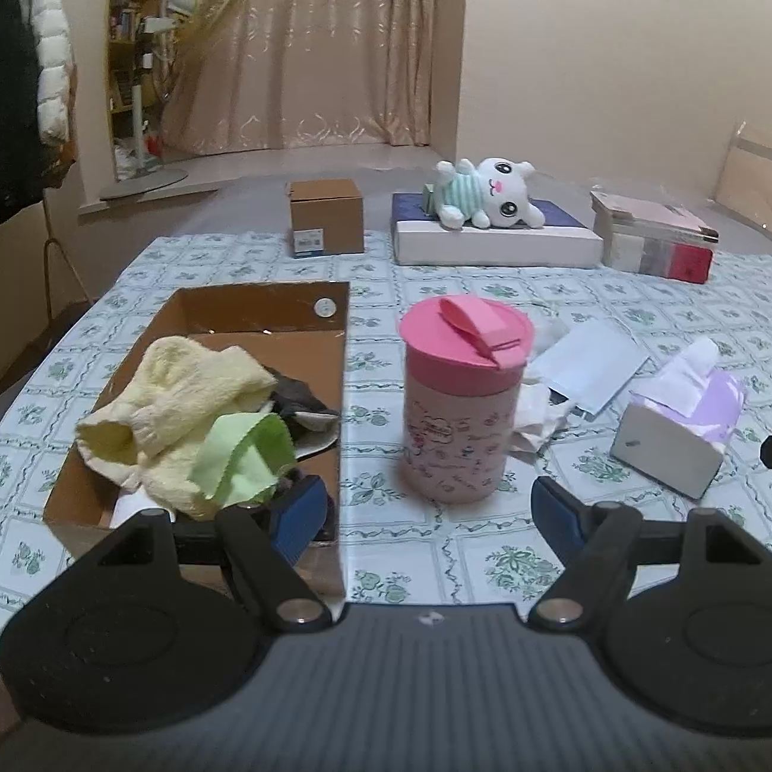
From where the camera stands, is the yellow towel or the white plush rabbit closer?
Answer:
Between the yellow towel and the white plush rabbit, the one closer to the camera is the yellow towel.
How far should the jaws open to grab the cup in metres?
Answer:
The estimated width of the cup is 0.079 m.
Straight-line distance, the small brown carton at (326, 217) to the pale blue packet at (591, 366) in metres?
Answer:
Between the small brown carton and the pale blue packet, the distance is 0.483 m.
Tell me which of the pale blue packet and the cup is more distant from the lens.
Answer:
Between the pale blue packet and the cup, the one lying at greater depth is the pale blue packet.
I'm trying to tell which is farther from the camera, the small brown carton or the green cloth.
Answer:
Depth comparison of the small brown carton and the green cloth: the farther is the small brown carton.
